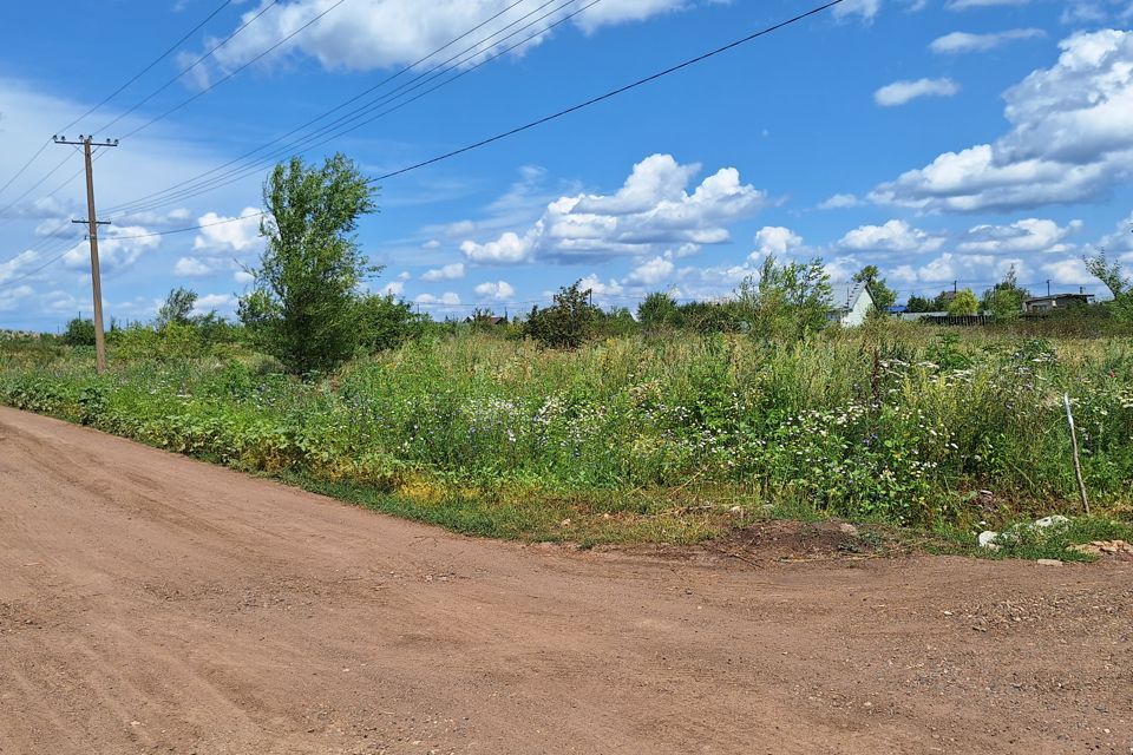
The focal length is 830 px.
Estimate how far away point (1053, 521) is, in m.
7.56
